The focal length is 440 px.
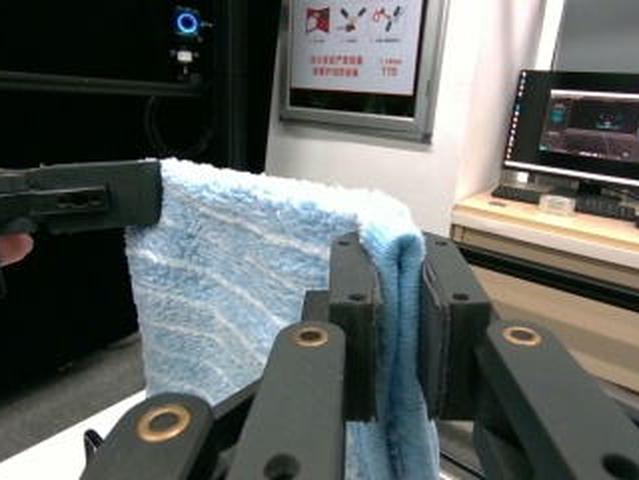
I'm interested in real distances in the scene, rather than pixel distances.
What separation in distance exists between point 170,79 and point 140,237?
138.2 cm

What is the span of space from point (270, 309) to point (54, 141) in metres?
1.325

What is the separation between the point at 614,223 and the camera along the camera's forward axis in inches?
47.60

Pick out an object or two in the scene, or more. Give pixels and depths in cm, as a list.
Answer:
- towel (228, 291): 16.5 cm

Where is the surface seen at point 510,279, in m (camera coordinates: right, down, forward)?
(0.594, 0.121, 1.309)

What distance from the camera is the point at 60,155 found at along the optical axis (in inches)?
49.10

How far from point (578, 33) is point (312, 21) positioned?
1.002 metres

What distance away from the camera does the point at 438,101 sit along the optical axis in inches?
50.45

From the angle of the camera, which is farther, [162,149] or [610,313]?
[162,149]

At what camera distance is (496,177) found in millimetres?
1598

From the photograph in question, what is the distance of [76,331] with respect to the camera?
152.8cm

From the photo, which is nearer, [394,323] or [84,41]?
[394,323]

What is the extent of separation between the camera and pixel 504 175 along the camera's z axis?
5.357 ft

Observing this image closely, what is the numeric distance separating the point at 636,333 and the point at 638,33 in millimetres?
1065

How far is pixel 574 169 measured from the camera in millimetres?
1462

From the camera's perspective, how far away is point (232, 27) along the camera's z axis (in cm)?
134.9

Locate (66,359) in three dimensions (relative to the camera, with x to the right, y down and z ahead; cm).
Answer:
(-85.5, 40.4, 153.2)

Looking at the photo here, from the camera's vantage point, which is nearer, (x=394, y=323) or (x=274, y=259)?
(x=394, y=323)
